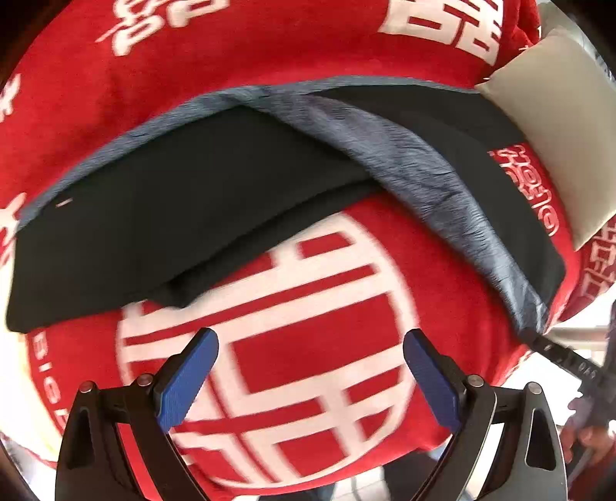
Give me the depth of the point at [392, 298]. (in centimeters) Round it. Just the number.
17
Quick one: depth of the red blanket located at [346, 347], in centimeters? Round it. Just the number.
16
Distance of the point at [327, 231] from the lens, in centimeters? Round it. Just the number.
18
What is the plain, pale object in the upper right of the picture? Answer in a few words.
A beige cushion
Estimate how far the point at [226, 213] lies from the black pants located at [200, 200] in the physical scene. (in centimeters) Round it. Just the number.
3
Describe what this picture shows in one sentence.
A gripper with two dark jaws with blue pads is held over a black garment with a grey band, lying on red fabric with cream-coloured designs.
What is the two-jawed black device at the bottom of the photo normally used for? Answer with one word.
Gripping
